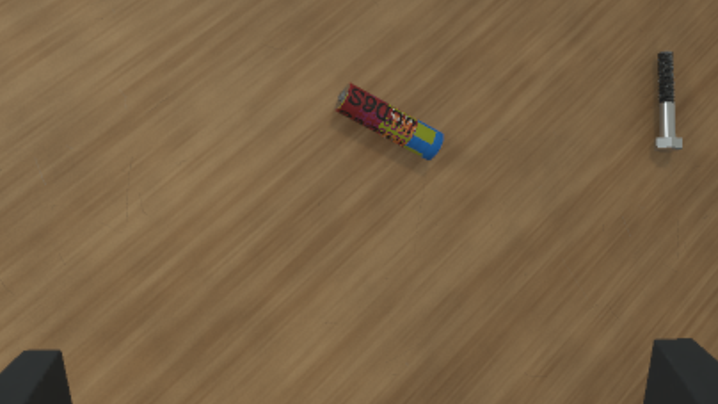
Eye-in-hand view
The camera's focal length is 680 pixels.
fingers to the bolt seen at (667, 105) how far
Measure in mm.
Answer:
~308 millimeters
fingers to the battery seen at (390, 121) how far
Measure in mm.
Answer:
~200 millimeters
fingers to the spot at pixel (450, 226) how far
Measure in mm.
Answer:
~216 millimeters
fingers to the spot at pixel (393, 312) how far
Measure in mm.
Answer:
~200 millimeters
